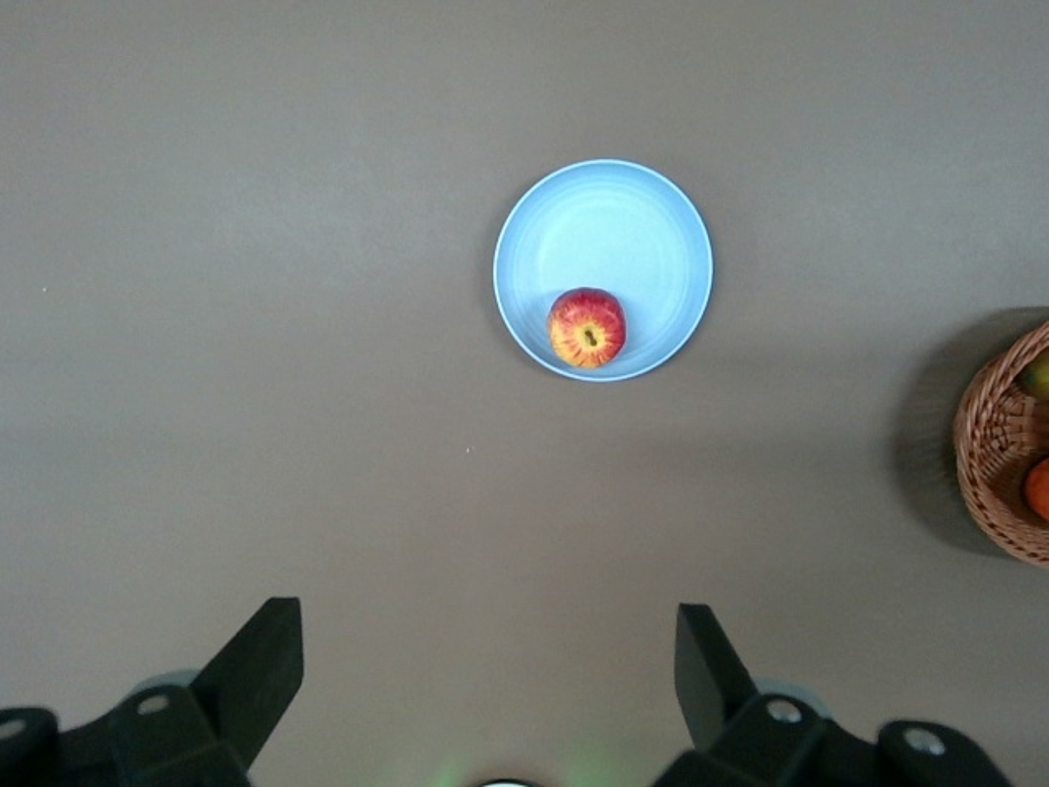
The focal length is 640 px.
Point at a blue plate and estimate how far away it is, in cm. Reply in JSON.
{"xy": [610, 225], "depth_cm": 58.8}
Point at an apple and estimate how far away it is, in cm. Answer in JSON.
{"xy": [584, 323], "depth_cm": 54.8}
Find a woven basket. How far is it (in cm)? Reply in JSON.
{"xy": [1000, 425], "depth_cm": 59.6}
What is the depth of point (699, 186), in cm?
58.4
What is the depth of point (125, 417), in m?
0.653
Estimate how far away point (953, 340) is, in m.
0.599
